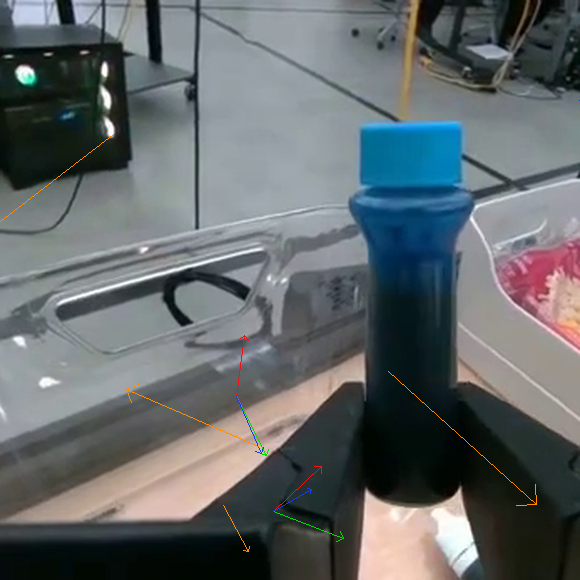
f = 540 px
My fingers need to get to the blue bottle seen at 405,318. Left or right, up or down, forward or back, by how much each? I'd say 2 mm to the left, 22 mm up and 12 mm back.
